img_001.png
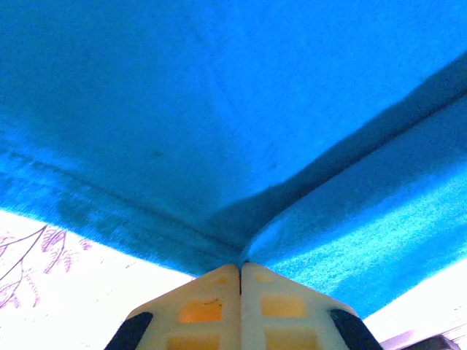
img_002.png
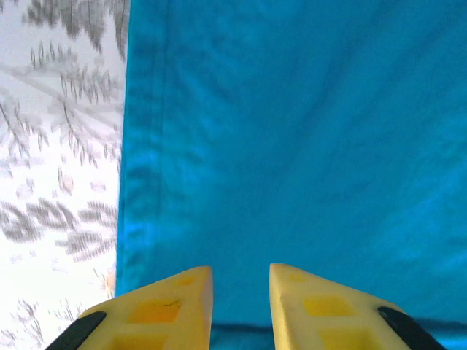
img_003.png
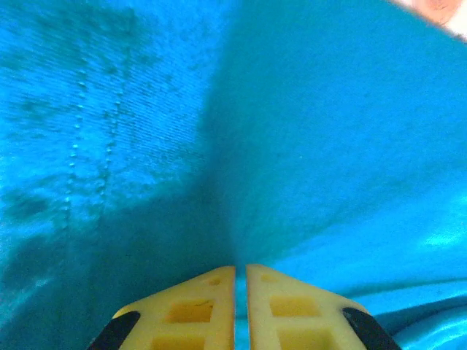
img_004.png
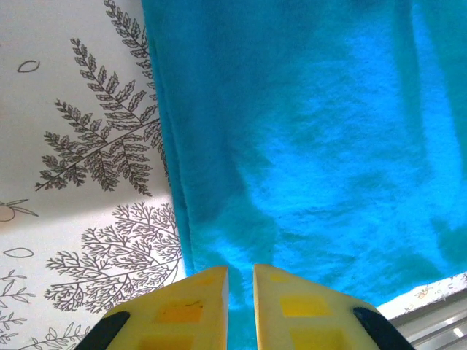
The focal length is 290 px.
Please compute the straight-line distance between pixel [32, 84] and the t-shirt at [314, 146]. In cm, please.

11 cm.

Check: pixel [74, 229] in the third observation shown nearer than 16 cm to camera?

Yep.

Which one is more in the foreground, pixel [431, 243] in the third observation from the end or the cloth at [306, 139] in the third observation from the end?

The cloth at [306, 139] in the third observation from the end.

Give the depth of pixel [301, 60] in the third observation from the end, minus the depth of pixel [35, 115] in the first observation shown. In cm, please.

11 cm.

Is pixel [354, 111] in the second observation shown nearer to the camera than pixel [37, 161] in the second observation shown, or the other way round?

Pixel [37, 161] in the second observation shown.

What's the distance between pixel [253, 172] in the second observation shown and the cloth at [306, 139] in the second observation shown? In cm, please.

4 cm.

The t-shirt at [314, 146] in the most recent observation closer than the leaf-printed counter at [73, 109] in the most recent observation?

Nope.

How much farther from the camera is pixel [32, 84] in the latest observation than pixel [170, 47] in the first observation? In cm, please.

3 cm.

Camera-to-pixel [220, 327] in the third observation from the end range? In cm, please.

20 cm.

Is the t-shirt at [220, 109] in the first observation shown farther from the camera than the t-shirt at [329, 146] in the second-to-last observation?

Nope.

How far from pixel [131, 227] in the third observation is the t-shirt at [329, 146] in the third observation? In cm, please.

7 cm.

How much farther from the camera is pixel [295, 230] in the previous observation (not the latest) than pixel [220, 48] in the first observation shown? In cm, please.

4 cm.

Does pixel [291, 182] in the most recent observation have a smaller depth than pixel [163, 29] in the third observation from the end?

Yep.

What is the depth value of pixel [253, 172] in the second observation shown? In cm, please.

18 cm.

